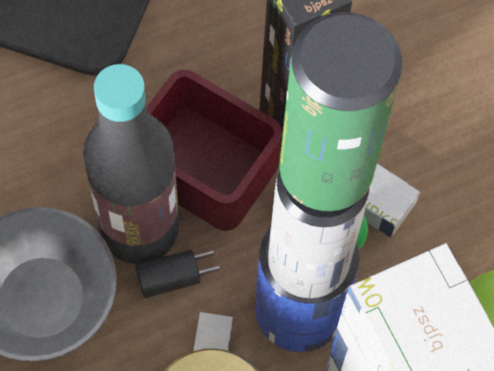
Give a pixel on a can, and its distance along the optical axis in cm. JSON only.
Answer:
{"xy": [337, 109], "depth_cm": 62.7}

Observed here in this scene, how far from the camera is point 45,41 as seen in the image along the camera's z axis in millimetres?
1065

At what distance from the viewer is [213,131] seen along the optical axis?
1.045m

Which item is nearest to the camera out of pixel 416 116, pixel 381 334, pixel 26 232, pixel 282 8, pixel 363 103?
pixel 363 103

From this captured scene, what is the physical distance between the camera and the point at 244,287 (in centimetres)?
99.8

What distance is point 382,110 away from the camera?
0.642 meters

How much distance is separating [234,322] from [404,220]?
154 mm

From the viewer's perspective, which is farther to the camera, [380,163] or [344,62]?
[380,163]

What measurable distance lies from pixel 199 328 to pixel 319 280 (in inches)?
6.62

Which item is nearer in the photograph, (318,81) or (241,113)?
(318,81)

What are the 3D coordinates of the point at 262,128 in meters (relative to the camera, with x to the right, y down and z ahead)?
(0.012, -0.043, 1.002)

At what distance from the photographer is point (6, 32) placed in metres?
1.067

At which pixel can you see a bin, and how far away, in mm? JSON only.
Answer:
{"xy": [216, 148], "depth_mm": 1039}

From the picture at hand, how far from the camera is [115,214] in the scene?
91.6cm

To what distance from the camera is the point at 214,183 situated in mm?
1027

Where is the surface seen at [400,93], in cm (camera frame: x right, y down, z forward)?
(12.3, -7.3, 106.4)

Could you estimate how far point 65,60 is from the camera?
1.058 m

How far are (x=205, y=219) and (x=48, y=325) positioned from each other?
142mm

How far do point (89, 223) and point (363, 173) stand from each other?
35.9 centimetres
